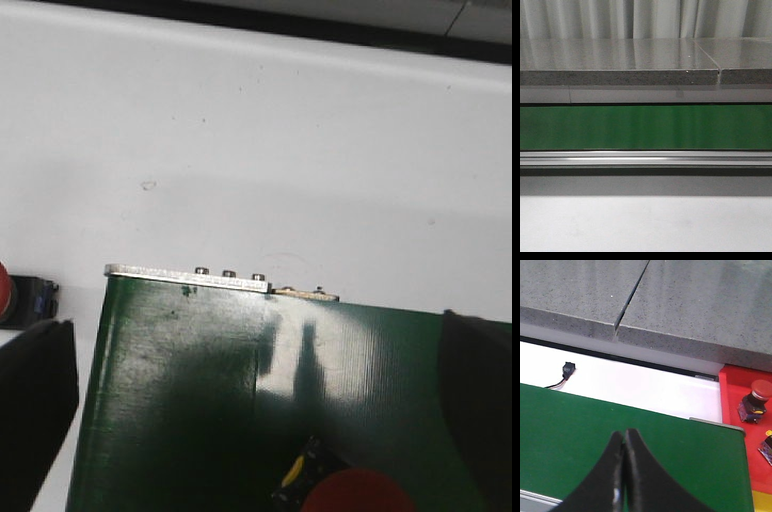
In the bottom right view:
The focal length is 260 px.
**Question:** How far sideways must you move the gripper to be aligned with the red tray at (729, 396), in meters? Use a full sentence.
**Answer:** The side-to-side move that centers the gripper on the red tray at (729, 396) is 0.201 meters to the right.

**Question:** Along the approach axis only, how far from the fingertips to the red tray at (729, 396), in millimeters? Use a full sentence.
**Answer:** Ignoring sideways offset, the red tray at (729, 396) is ahead of the fingertips along the tool axis by 364 millimeters.

